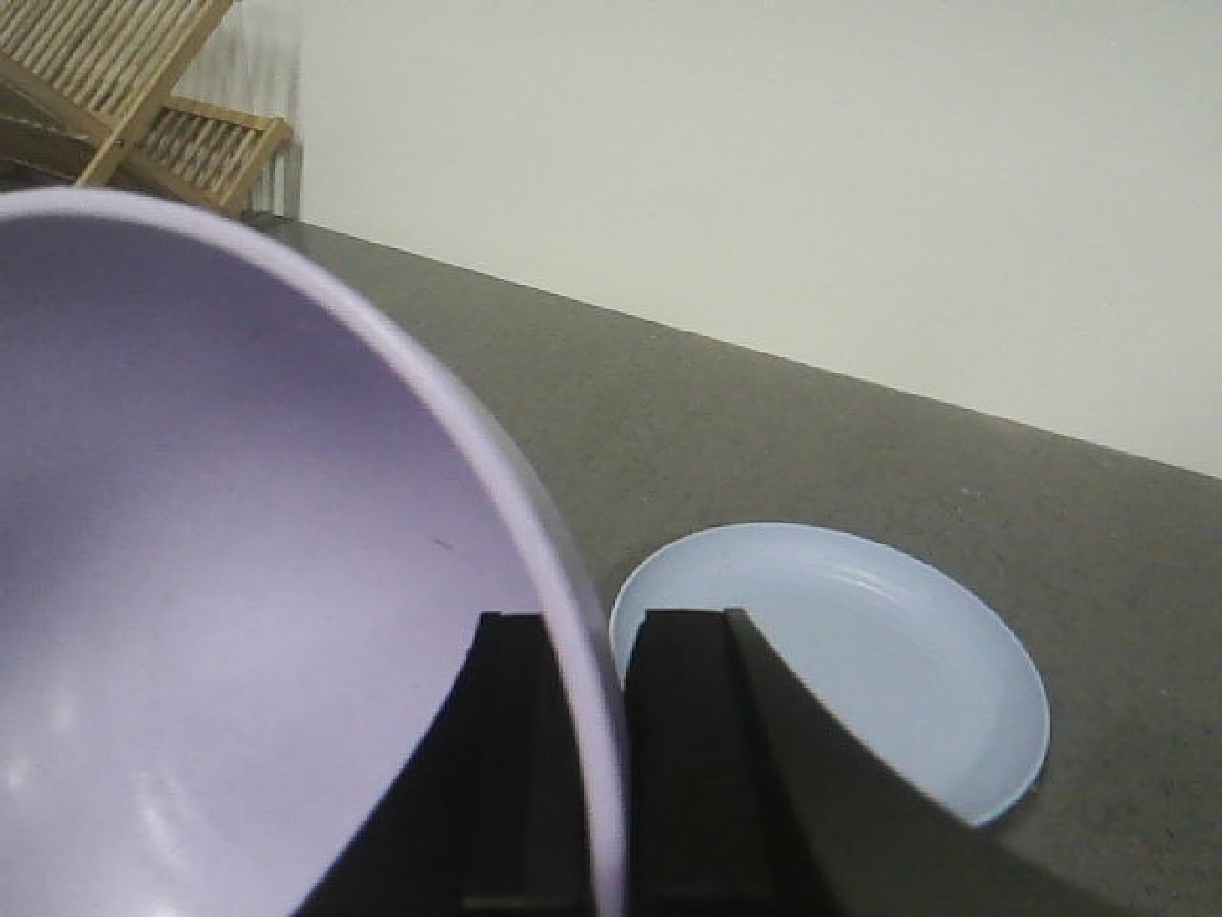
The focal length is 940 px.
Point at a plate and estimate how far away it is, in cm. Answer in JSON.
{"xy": [913, 663], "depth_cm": 52.4}
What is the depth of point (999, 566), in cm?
62.8
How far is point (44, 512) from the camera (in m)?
0.152
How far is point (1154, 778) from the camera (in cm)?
47.8
